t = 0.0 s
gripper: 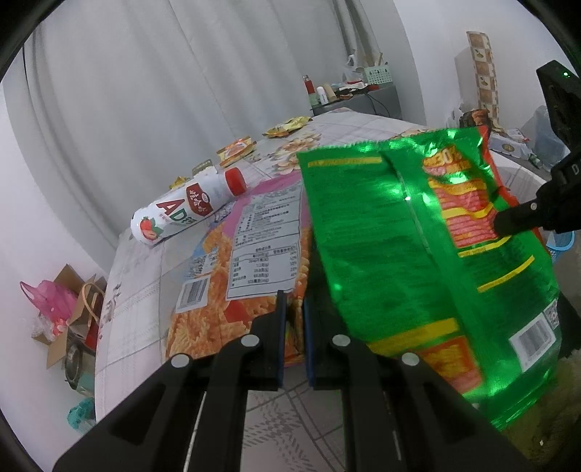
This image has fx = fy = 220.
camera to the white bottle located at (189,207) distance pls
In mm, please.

290

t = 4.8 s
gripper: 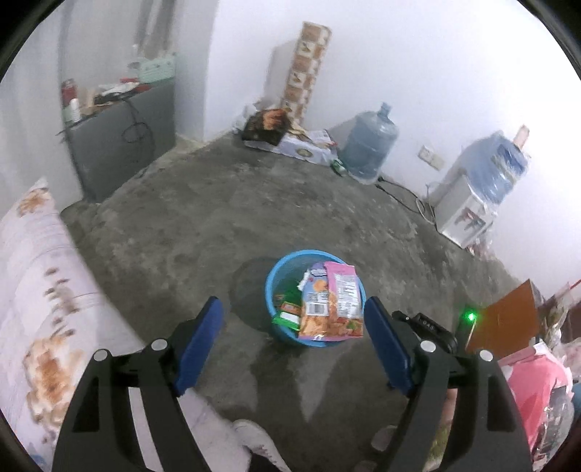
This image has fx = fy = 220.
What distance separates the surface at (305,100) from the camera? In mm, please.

1128

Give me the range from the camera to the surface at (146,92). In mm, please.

665

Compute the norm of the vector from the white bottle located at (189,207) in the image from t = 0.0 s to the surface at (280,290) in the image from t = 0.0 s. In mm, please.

239

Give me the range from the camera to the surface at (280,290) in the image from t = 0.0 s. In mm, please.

109

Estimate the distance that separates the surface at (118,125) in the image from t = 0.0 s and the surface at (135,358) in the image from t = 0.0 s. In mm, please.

1101

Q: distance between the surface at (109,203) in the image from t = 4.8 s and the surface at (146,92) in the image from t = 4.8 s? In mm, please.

532

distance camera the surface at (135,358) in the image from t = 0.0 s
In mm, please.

175

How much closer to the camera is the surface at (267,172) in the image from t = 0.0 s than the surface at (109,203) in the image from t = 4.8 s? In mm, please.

413

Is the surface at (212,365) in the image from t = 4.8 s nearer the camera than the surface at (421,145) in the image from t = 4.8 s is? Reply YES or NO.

YES.

